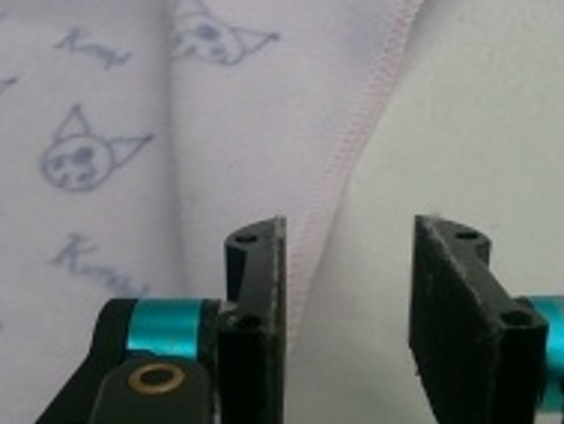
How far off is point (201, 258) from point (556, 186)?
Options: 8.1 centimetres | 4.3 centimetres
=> 8.1 centimetres
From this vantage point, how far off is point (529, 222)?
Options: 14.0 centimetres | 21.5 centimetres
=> 14.0 centimetres
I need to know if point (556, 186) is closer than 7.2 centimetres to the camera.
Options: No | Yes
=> No
